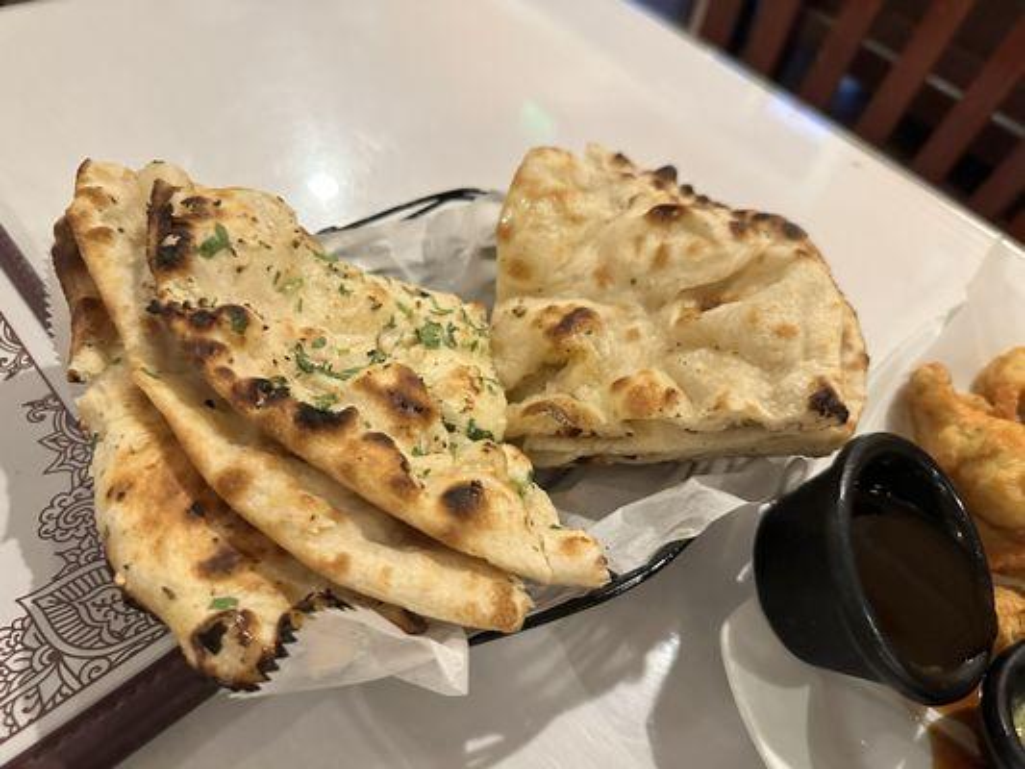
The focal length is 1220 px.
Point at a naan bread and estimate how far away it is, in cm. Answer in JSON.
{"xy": [262, 462], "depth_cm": 29.3}
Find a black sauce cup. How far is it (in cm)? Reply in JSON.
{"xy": [835, 583], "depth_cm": 31.7}
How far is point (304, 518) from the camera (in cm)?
28.6
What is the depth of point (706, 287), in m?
0.362
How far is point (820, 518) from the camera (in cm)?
32.7
